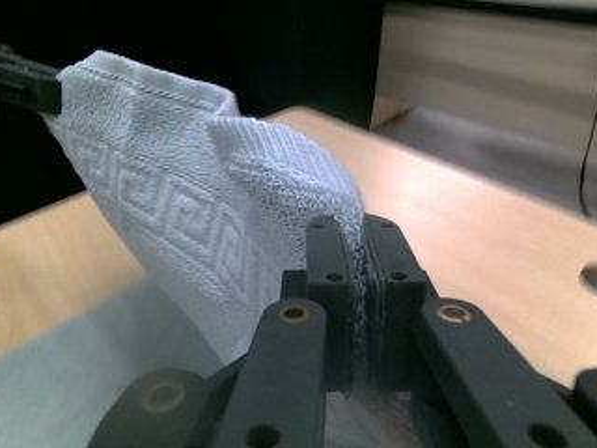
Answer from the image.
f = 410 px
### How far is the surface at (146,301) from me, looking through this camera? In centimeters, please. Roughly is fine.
40 centimeters

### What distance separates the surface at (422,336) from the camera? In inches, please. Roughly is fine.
3 inches

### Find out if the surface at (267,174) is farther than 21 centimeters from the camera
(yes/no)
no

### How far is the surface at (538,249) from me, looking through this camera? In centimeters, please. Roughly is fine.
41 centimeters

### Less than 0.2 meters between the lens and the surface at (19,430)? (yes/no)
no

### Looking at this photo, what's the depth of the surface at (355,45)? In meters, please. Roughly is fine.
1.30 meters

